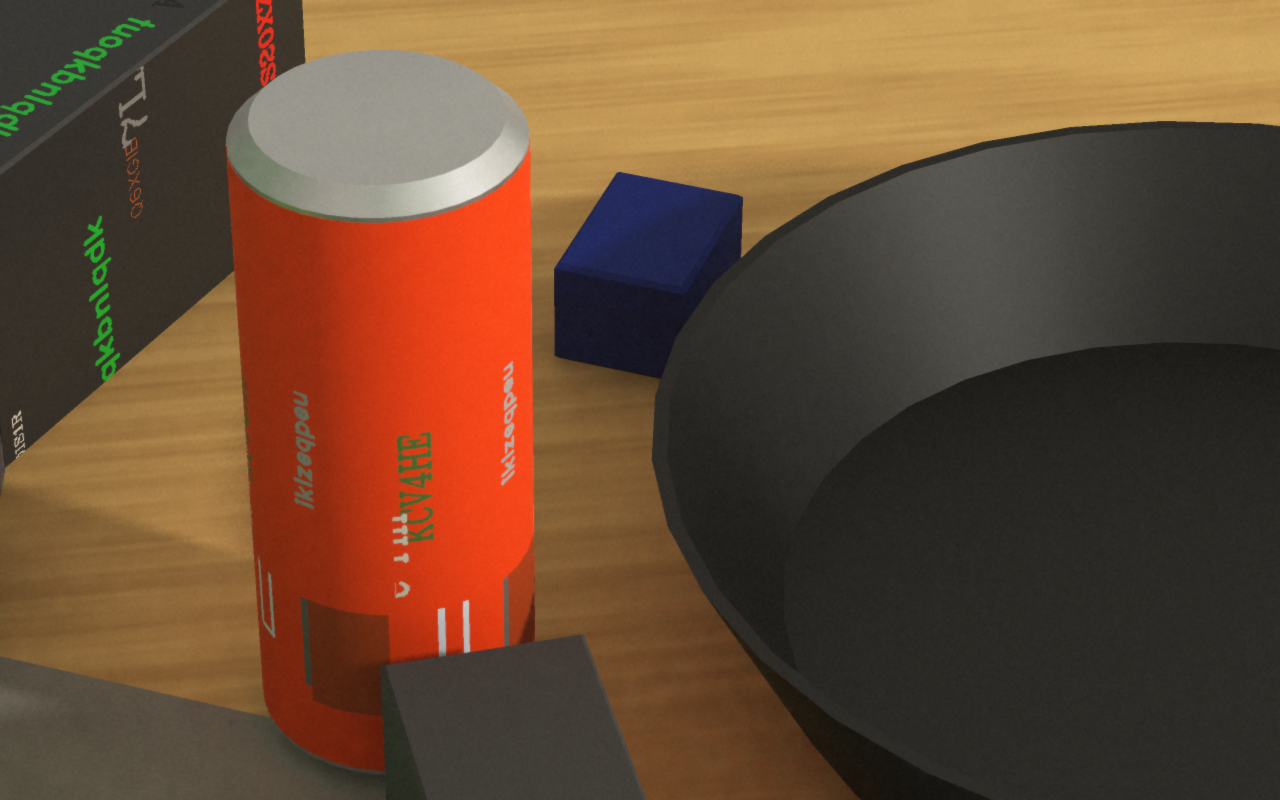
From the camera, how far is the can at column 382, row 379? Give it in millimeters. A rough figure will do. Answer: 628mm
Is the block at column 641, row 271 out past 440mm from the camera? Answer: Yes
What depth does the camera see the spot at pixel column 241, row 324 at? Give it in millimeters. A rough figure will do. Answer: 643mm
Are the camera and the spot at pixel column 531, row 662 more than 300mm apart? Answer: Yes
